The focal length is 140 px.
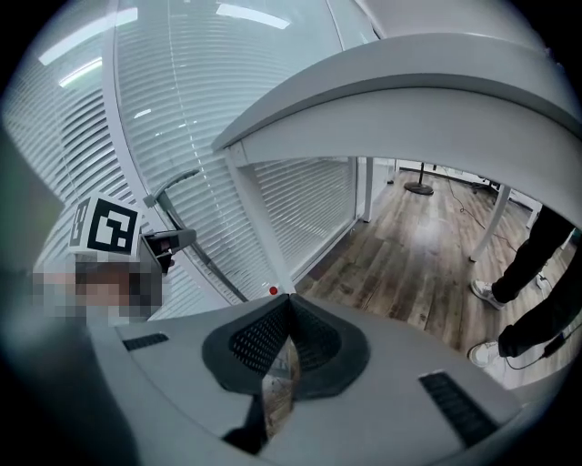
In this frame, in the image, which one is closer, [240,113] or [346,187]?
[240,113]

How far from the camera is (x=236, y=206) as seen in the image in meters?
0.410

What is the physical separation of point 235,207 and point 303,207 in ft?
0.988

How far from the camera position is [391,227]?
90.3 centimetres

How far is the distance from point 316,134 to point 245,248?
0.439m

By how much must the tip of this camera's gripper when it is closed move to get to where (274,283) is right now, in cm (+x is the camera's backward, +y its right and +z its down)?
(-52.0, -7.9, 19.9)

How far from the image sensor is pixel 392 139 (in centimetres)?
7.1

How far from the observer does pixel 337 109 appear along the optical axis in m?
0.080

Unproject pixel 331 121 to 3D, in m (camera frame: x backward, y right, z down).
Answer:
(-0.091, 0.031, -0.087)

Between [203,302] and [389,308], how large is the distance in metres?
0.785

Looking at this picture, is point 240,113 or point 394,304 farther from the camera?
point 394,304

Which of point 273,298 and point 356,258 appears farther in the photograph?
point 356,258

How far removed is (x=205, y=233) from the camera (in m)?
0.369

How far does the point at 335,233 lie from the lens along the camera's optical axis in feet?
2.878

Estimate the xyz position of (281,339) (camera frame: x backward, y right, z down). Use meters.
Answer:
(-0.088, -0.008, 0.082)

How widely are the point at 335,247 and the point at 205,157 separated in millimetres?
828

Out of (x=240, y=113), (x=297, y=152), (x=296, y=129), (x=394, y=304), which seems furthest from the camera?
(x=394, y=304)

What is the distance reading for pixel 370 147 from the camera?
0.283 ft

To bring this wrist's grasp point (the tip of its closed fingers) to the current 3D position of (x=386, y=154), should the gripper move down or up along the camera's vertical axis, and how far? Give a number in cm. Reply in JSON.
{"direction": "up", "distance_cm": 10.8}

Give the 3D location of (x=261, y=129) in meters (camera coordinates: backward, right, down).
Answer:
(-0.158, -0.041, -0.135)

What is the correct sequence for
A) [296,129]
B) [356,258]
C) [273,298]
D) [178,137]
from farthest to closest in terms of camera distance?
1. [356,258]
2. [178,137]
3. [296,129]
4. [273,298]

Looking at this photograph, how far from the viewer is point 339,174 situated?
72.0cm

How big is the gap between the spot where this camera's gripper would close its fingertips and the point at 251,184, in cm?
29.3

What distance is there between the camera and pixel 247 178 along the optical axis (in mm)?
316

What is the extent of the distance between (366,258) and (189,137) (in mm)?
952

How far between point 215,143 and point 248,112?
0.185m

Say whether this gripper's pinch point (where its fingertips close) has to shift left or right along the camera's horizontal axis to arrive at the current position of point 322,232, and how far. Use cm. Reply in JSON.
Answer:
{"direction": "right", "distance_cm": 17.9}
